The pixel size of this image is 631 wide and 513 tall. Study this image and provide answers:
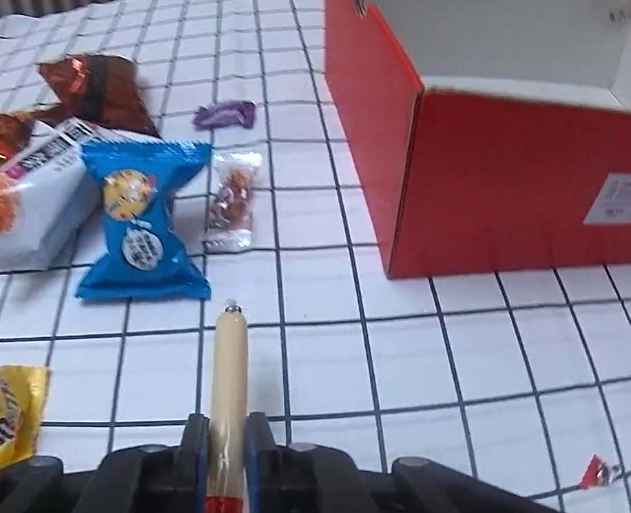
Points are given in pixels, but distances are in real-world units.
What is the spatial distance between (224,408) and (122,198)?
129 millimetres

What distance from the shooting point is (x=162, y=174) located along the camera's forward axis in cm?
22.7

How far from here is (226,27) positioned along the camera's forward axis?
44.2 centimetres

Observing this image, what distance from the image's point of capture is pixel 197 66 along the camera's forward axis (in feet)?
1.276

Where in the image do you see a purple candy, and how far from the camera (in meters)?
(226, 114), 0.327 meters

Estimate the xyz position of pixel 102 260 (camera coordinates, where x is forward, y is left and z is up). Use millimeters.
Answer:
(230, 101, -1)

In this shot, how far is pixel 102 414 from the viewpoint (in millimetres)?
197

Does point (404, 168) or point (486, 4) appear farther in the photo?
point (486, 4)

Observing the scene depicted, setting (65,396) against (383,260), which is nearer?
(65,396)

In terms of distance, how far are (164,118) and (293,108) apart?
0.090 metres

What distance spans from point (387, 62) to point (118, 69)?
0.204 metres

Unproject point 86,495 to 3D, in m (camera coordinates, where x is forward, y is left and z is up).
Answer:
(0.071, 0.036, -0.039)

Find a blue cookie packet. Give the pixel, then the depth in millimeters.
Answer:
(140, 220), 220 millimeters

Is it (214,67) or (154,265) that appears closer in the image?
(154,265)

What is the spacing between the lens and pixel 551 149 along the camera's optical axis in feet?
0.619

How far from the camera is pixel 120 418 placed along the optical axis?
0.196 metres

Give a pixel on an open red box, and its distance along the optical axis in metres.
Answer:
[534,179], 0.202 metres

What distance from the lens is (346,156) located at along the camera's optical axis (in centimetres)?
31.1

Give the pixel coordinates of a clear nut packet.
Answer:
[233,203]

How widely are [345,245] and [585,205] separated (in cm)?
12.3

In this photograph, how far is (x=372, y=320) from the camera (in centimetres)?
23.3

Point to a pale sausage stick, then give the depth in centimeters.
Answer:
(228, 400), 13.3 centimeters
